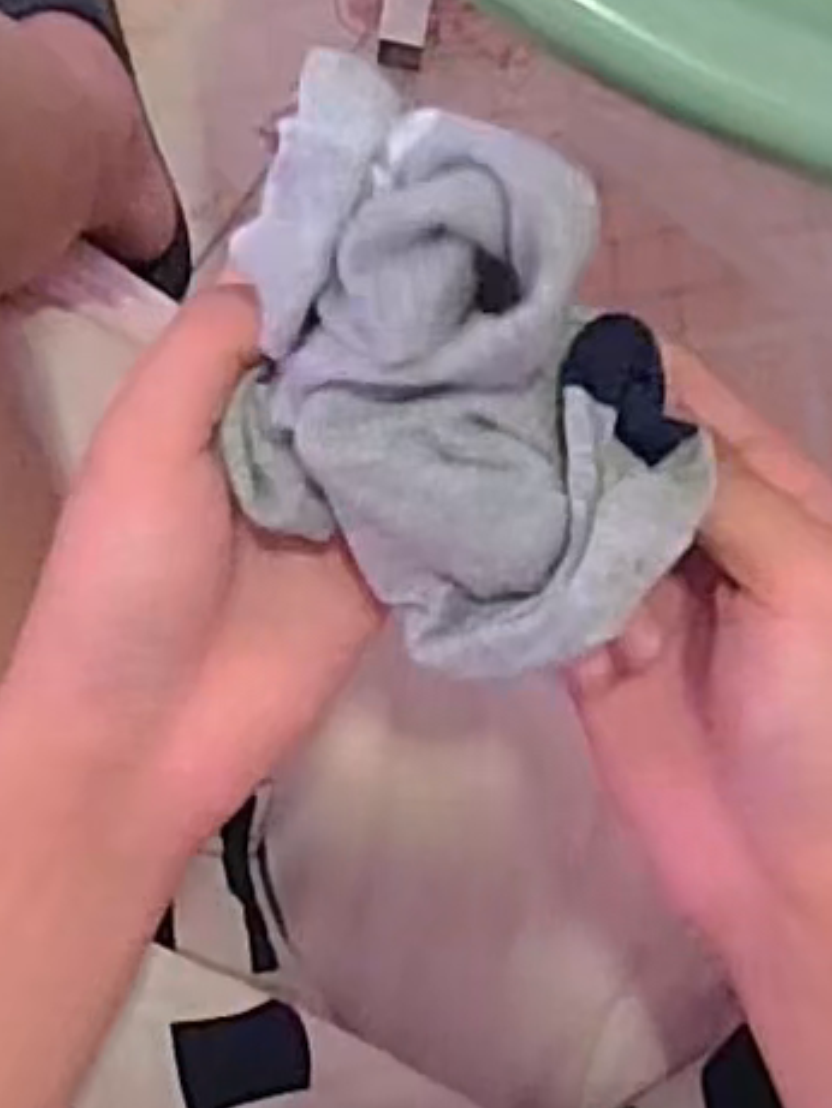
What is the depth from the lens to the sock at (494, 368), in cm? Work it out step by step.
Opposite edges: (463, 114), (463, 677)
True size parallel to the image plane ≈ 10.8 cm
Size in the image = 677 - 114 = 563 px
Focal length ≈ 1470 px
Depth = focal length × true size / size in the image = 1470 × 10.8 / 563 = 28.2 cm
